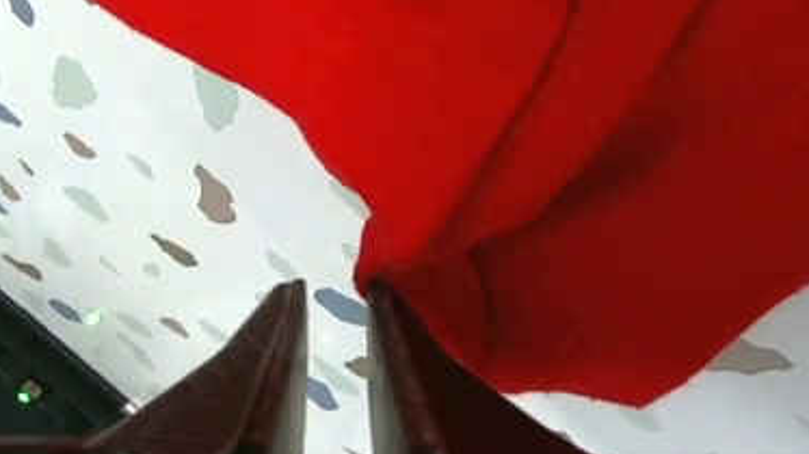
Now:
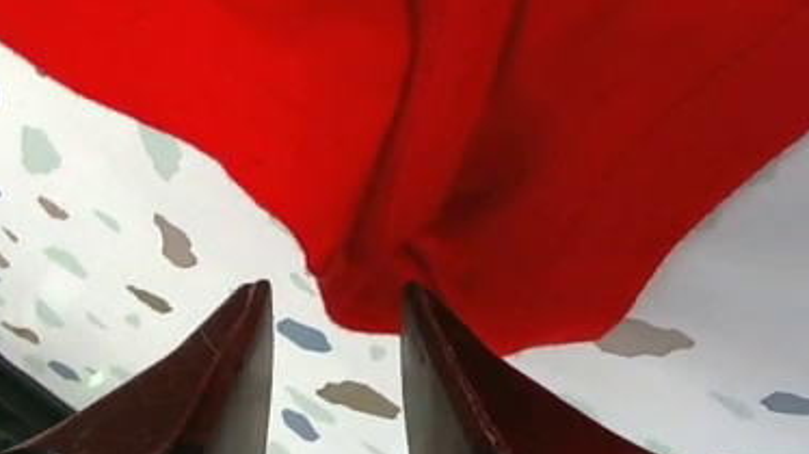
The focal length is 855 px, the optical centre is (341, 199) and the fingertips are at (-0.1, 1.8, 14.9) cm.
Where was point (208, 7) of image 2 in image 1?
out of view
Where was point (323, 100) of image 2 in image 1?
[439, 69]
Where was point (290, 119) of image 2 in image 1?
[393, 86]
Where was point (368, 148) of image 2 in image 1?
[486, 128]
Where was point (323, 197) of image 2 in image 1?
[418, 174]
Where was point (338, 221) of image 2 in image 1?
[433, 204]
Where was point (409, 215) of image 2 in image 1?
[510, 204]
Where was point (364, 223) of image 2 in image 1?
[463, 209]
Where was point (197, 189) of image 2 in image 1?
[251, 143]
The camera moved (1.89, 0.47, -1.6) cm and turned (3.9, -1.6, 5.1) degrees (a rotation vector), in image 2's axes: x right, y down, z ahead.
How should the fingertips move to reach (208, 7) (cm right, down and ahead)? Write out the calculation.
Match in image 1: out of view, so can't triangulate
Estimated depth ≈ 14.1 cm
Right of the camera = (x - centre x) × depth / focal length = (208 - 341) × 14.1 / 855 = -2.2 cm
Down from the camera = (y - centre y) × depth / focal length = (7 - 199) × 14.1 / 855 = -3.2 cm
Offset = (right, down, depth) - fingertips = (-2.2, -3.2, 14.1) - (-0.1, 1.8, 14.9) = (-2.1, -5.0, -0.8) cm
Between the fingers? no
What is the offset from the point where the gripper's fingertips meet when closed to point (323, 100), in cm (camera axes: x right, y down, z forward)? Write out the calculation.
Match in image 1: (439, 69)
Lens distortion: small
Corrected for the turn = (439, 69) rotated by (-3.9, 1.6, -5.1) degrees = (453, 118)
Shift in x = 453 - 323 = 130 px
Pixels from centre = 453 - 341 = 112 px
Depth = (focal length × move right - pixels from centre × move ahead) / shift = (855 × 1.89 - 112 × (-1.6)) / 130 = (1615.95 - (-179.2)) / 130 = 1795.15 / 130 = 13.8 cm
Right of the camera = (x - centre x) × depth / focal length = (323 - 341) × 13.8 / 855 = -0.3 cm
Down from the camera = (y - centre y) × depth / focal length = (100 - 199) × 13.8 / 855 = -1.6 cm
Offset = (right, down, depth) - fingertips = (-0.3, -1.6, 13.8) - (-0.1, 1.8, 14.9) = (-0.2, -3.4, -1.1) cm
Between the fingers? no
